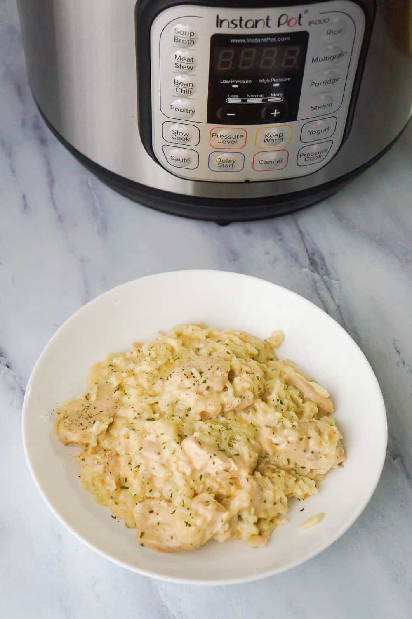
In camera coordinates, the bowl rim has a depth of sixty centimetres.
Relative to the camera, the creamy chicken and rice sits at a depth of sixty-seven centimetres.
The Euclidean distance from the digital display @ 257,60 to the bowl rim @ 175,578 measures thirty-three centimetres.
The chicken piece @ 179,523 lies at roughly sixty-three centimetres from the camera.
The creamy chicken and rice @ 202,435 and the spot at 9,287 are twenty-three centimetres apart.
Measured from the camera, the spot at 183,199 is seventy-eight centimetres away.
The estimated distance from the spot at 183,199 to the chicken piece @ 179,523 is twenty-six centimetres.
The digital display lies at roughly sixty-seven centimetres from the camera.
